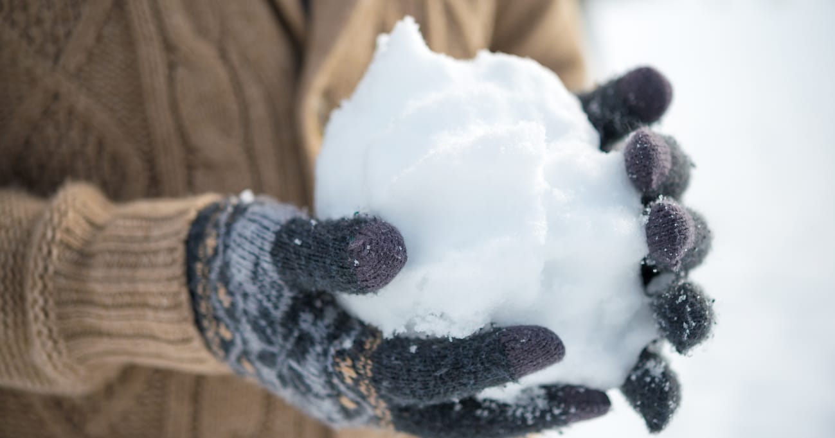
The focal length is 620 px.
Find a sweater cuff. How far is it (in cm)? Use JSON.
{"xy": [114, 286], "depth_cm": 28.7}
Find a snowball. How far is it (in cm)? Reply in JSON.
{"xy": [489, 208], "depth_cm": 22.8}
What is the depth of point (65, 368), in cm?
29.1
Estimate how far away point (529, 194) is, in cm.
22.6
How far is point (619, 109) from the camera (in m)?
0.274
